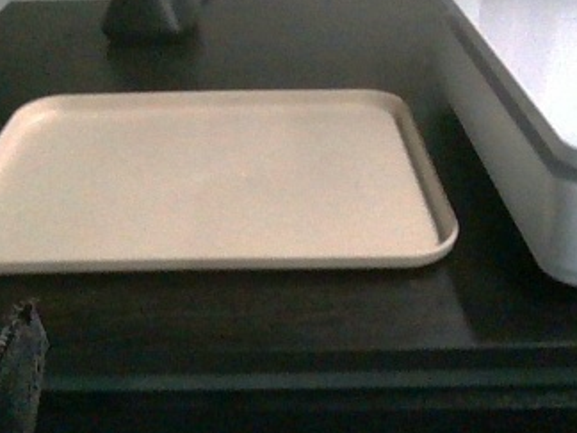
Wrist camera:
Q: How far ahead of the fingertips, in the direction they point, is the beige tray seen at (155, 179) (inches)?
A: 13.5 in from the fingertips.
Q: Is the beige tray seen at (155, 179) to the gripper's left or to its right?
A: From what I can see, left.
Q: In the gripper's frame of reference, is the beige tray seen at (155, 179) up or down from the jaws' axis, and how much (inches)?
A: The gripper should go 7.0 in down.
